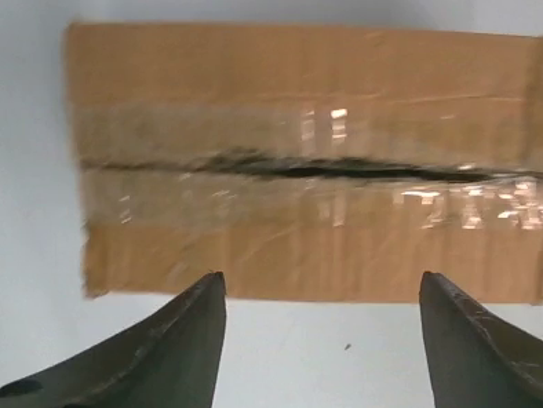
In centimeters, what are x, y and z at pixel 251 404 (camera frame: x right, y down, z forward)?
(-1.4, 14.2, 37.9)

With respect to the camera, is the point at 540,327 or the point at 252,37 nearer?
the point at 252,37

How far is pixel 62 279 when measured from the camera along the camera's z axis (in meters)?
0.380

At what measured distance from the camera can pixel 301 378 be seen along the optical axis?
0.373 m

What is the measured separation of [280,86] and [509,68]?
0.089 metres

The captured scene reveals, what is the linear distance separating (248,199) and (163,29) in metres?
0.071

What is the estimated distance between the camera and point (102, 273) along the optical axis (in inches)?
9.29

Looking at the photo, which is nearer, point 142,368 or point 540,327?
point 142,368

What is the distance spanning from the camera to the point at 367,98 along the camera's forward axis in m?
0.206

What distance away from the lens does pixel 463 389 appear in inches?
3.85

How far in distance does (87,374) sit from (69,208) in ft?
1.013

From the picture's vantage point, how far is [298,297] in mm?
215

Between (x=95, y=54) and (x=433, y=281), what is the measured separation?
150 mm

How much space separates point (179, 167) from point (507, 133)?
129 millimetres

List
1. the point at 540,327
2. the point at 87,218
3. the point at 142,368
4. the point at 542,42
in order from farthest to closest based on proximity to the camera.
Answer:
1. the point at 540,327
2. the point at 87,218
3. the point at 542,42
4. the point at 142,368

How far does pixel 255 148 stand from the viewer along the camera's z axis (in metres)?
0.211

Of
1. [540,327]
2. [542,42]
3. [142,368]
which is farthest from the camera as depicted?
[540,327]

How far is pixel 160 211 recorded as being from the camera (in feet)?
0.729

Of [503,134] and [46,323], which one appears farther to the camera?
[46,323]

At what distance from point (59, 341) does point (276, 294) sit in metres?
0.235

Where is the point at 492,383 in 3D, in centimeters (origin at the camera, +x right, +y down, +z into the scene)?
(3.5, 2.8, 8.1)

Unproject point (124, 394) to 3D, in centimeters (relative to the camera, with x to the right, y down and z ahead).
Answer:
(-2.1, 2.7, 7.7)

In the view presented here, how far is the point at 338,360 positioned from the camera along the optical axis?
36.8 cm
